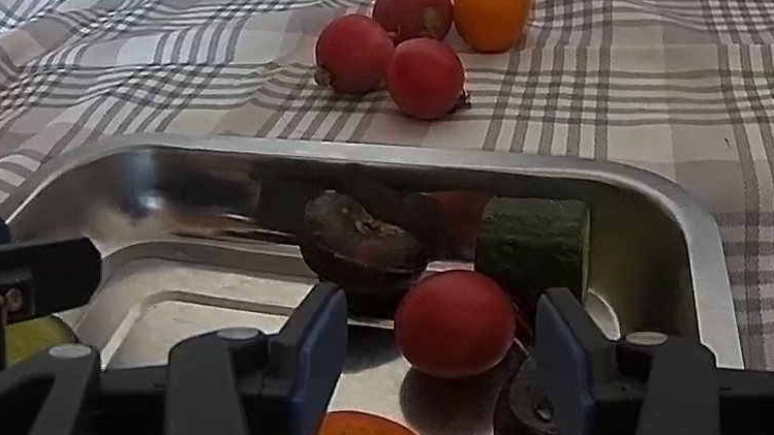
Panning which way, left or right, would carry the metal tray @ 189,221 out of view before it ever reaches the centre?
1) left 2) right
2
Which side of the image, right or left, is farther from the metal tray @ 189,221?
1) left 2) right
2
